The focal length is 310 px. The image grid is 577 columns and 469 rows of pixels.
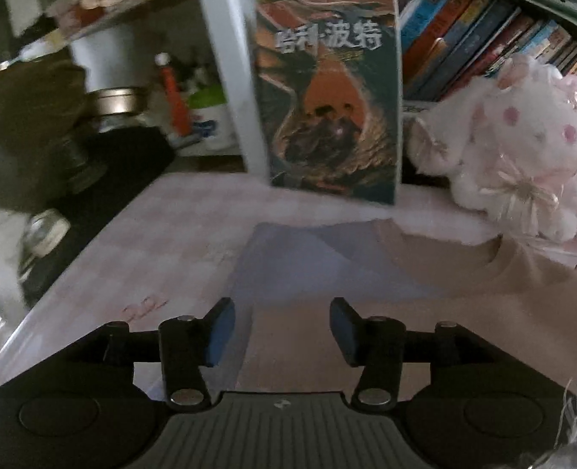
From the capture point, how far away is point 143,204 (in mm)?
445

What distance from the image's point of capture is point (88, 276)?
341mm

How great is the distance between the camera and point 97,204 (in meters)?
0.407

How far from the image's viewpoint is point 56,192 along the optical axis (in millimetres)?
392

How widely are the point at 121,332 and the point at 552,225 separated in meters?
0.359

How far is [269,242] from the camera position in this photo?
0.944 ft

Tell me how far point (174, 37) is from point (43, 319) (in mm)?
683

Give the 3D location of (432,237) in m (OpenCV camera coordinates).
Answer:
(0.143, 0.004, 0.293)

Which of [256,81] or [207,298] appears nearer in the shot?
[207,298]

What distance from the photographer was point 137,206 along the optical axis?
445 millimetres

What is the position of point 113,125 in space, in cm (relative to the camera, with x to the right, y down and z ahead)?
(-34.7, -21.7, 53.8)

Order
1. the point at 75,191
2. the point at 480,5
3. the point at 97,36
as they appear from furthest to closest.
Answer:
1. the point at 97,36
2. the point at 75,191
3. the point at 480,5

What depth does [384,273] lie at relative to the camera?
0.864 feet

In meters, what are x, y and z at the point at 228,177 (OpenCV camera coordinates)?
(-0.088, -0.084, 0.457)

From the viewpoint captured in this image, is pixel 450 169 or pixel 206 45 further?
pixel 206 45

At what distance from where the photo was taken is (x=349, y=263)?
27.1 cm

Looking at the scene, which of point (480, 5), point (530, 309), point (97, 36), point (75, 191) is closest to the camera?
point (530, 309)

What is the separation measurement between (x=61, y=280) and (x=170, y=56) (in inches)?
19.27

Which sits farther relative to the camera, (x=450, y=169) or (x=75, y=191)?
(x=75, y=191)

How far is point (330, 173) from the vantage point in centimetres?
36.1

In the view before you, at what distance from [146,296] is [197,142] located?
0.328 m

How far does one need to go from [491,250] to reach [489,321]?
0.291 feet

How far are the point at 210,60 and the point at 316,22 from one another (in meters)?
0.358
